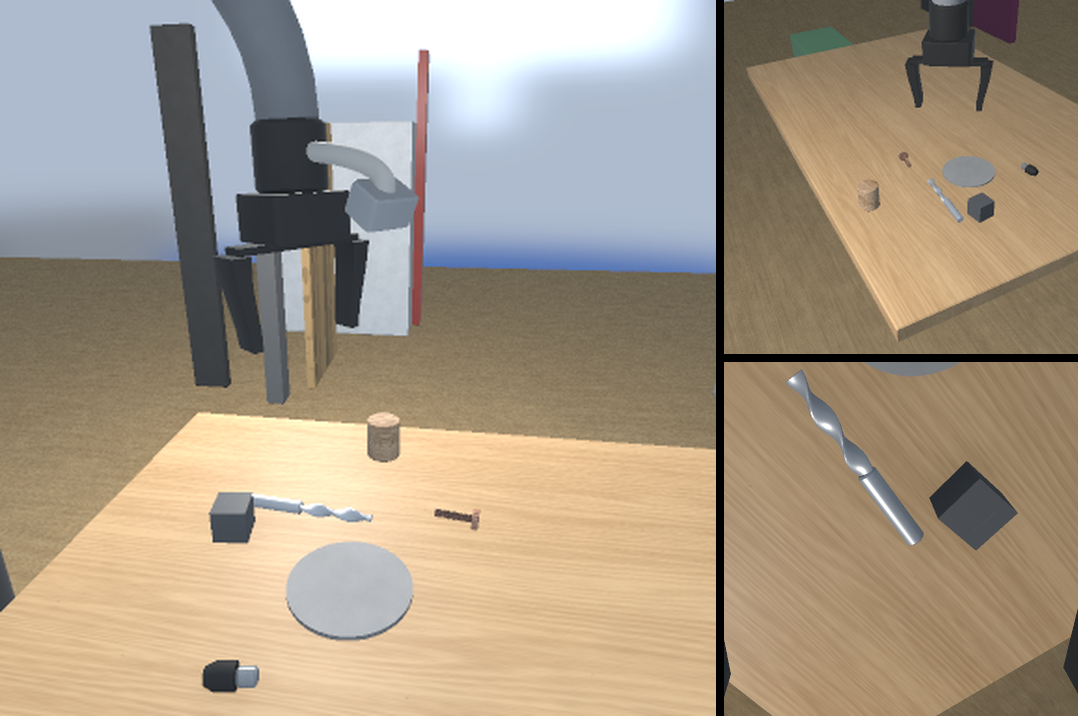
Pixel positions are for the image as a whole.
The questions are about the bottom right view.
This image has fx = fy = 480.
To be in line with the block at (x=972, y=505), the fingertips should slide 6 cm to the right.
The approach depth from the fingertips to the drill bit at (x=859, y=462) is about 18 cm.
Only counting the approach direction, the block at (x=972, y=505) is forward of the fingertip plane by 15 cm.
